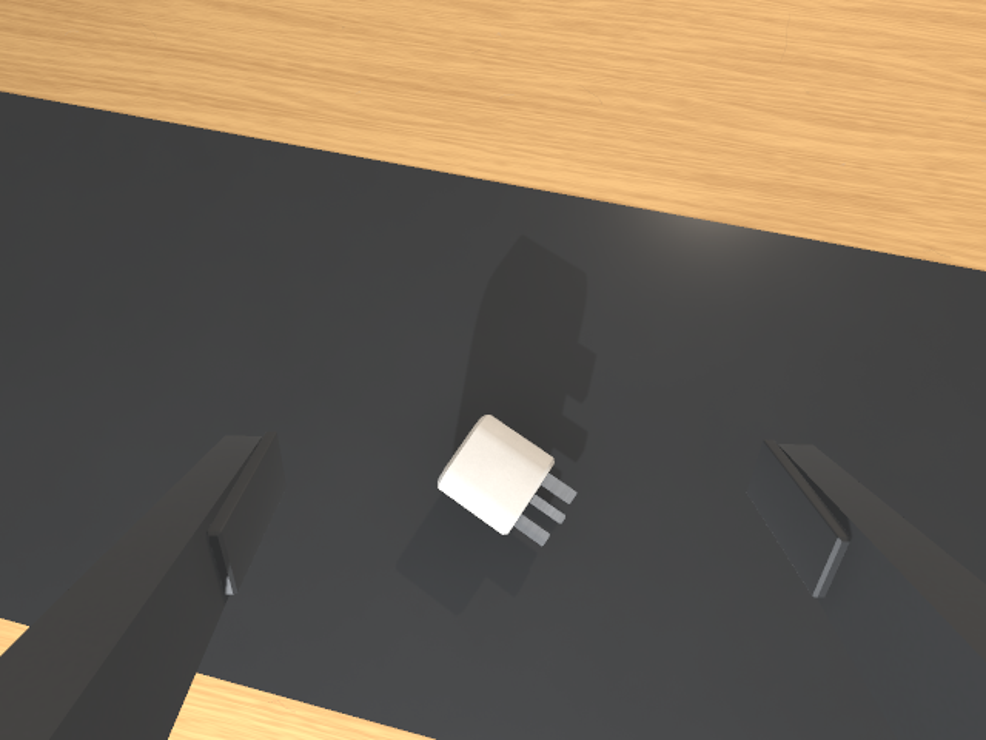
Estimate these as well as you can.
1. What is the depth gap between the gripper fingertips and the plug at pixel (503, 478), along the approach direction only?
approx. 9.0 cm
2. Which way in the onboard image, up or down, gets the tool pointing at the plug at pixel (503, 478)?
down
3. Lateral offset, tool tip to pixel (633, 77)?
8.0 cm to the right
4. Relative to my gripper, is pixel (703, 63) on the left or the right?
right
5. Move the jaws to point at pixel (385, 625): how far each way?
5.2 cm to the left and 15.2 cm down
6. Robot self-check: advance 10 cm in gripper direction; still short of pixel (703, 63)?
yes
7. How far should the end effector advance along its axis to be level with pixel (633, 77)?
approx. 26.8 cm
